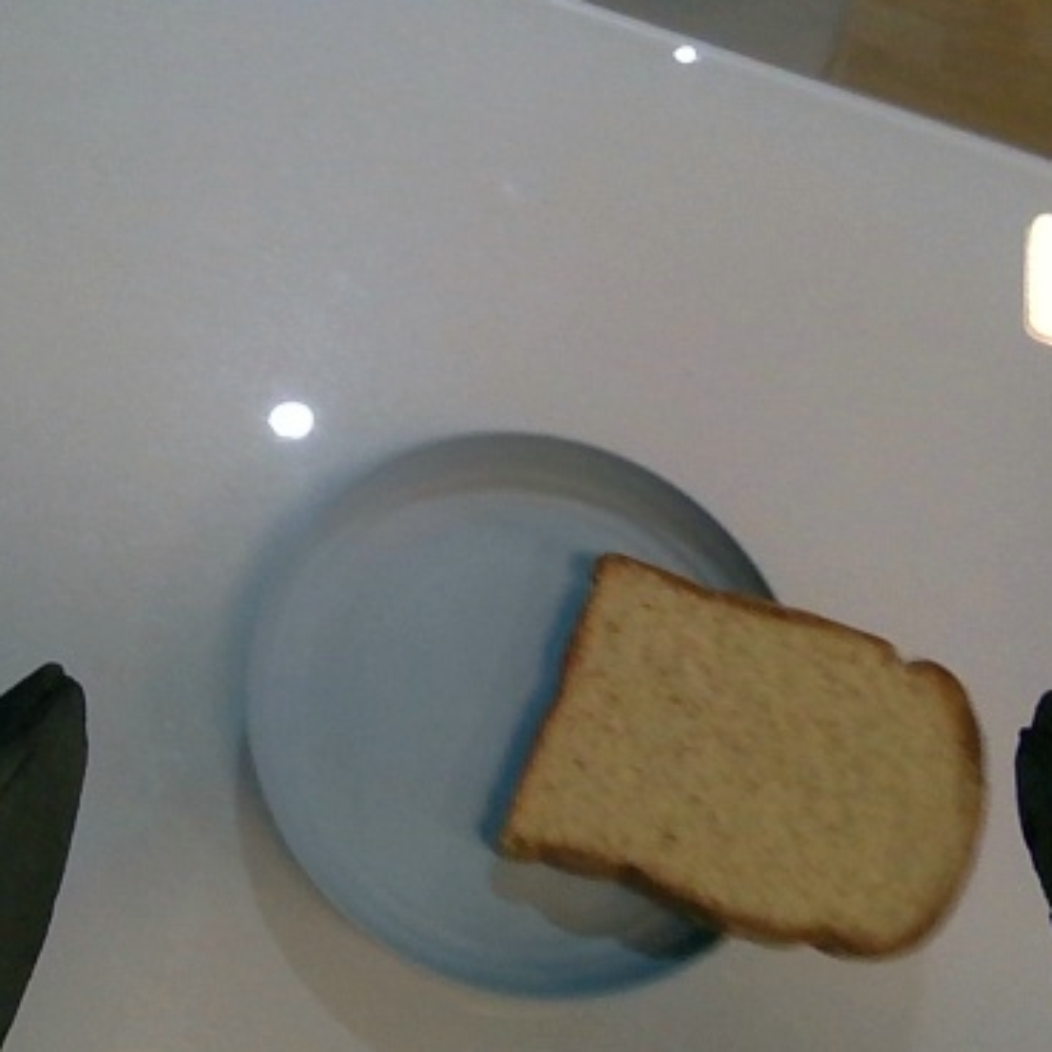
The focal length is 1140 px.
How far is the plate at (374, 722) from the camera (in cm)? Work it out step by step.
Physical size ≈ 20.4 cm
Opposite edges: (452, 975), (533, 436)
Size in the image = √((533 - 452)² + (975 - 436)²) = 545 px
Depth = focal length · physical size / size in the image = 1140 · 20.4 / 545 = 42.7 cm
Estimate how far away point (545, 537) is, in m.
0.45
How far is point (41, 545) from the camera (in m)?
0.42
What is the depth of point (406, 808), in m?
0.39
